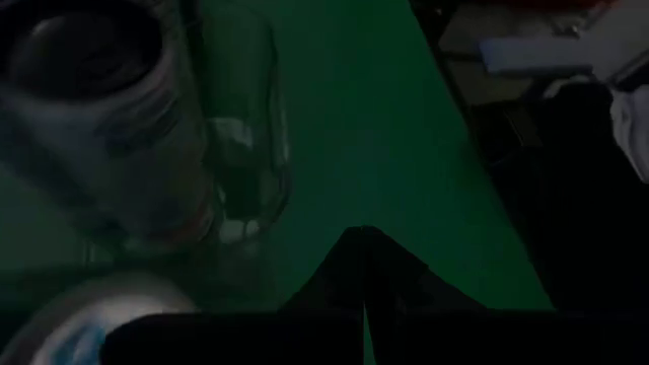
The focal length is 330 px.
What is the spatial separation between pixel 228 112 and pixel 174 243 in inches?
5.45

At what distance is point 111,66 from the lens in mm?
110

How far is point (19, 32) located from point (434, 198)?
289 millimetres

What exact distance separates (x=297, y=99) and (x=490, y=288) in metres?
0.245

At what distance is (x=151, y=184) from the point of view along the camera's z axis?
15.1cm

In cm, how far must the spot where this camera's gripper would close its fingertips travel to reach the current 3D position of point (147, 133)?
8.9

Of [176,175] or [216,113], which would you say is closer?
[176,175]

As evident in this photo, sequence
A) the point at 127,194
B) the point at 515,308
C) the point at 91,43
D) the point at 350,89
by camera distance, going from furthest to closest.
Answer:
the point at 350,89 > the point at 515,308 > the point at 127,194 > the point at 91,43

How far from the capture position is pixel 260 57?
0.347 metres

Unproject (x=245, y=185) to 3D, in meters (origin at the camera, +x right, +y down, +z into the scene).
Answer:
(-0.067, 0.000, 0.274)

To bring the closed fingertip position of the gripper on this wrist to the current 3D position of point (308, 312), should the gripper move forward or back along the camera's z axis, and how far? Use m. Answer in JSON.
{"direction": "back", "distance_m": 0.074}

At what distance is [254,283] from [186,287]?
46 millimetres

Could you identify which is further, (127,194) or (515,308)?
(515,308)

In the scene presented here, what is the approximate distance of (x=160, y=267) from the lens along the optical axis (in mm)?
230

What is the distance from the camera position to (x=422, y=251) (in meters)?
0.276

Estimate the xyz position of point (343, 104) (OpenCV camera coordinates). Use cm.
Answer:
(1.7, -8.3, 33.8)

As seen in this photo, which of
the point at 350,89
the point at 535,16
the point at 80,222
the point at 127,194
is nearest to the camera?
the point at 127,194

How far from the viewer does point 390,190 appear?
0.300m

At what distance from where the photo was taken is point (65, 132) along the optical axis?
0.109 metres

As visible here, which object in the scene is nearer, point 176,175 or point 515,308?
point 176,175

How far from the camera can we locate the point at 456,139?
34.3cm

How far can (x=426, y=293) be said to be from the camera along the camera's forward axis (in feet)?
0.205

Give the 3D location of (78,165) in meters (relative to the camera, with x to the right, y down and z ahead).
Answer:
(-0.096, -0.008, 0.126)

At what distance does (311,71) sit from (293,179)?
0.445 ft

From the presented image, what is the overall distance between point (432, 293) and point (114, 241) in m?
0.242

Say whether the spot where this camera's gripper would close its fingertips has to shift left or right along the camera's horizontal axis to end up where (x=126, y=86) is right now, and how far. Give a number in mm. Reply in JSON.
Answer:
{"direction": "left", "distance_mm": 77}

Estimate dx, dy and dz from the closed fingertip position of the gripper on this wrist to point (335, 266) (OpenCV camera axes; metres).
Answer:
(-0.008, 0.000, -0.034)
